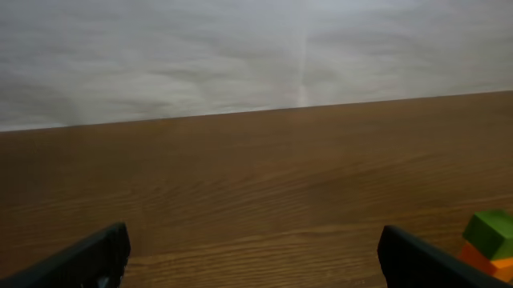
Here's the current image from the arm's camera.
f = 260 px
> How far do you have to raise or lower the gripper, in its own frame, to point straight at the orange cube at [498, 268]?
10.6 cm down
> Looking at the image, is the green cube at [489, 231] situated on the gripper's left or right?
right
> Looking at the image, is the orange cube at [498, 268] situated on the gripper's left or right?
right
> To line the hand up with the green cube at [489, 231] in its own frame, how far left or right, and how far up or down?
19.1 cm right / 8.2 cm down
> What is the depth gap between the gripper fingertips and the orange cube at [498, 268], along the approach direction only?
7.6 cm
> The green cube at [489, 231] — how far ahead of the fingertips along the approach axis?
9.1 cm
